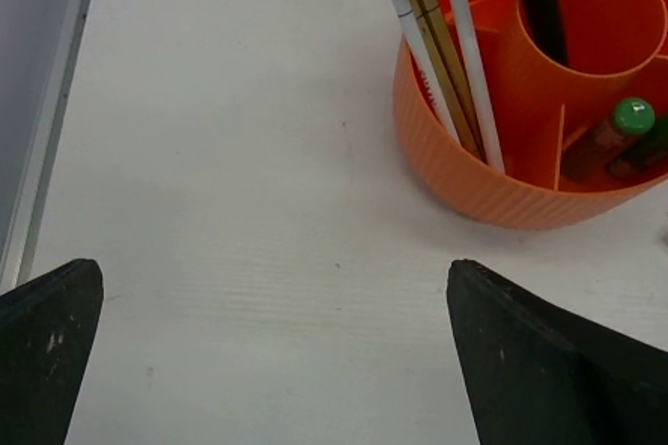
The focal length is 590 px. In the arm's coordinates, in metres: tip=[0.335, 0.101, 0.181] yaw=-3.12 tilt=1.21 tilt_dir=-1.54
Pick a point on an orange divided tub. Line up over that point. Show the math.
Orange divided tub: pixel (646, 23)
Going straight down, the gripper lands at: (301, 344)
Gap right in the picture ≈ 0.154 m
Gap up in the picture ≈ 0.121 m
Picture right, in the arm's axes = (cos(yaw), sin(yaw)) = (cos(-3.12), sin(-3.12)) = (-1.000, -0.022)
Picture up, in the arm's axes = (-sin(yaw), cos(yaw)) = (0.022, -1.000)
Move = gap right × picture right + gap up × picture up = 0.154 × (-1.000, -0.022) + 0.121 × (0.022, -1.000) = (-0.151, -0.124) m
Target = tip + move = (0.335, 0.101) + (-0.151, -0.124) = (0.184, -0.023) m
Length of the move = √((-0.151)² + (-0.124)²) = 0.195 m
Lined up before the move (within 0.02 m)? 0.195 ≥ 0.02, so no
